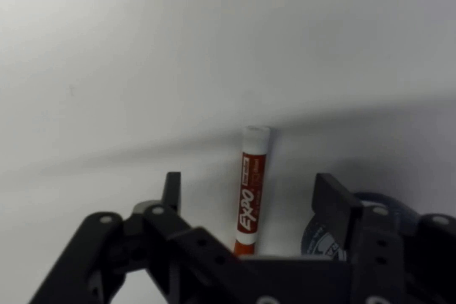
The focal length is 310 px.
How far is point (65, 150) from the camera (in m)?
0.235
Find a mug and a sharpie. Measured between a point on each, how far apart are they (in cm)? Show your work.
Mug: pixel (320, 238), depth ~ 21.8 cm
Sharpie: pixel (252, 190), depth ~ 22.9 cm
Gap across the image ~ 5.6 cm
Depth gap = 22.9 - 21.8 = 1.1 cm
Total distance = sqrt(gap across the image**2 + depth gap**2) = sqrt(5.6**2 + 1.1**2) = 5.7 cm
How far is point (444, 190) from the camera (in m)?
0.247
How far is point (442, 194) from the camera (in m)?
0.248
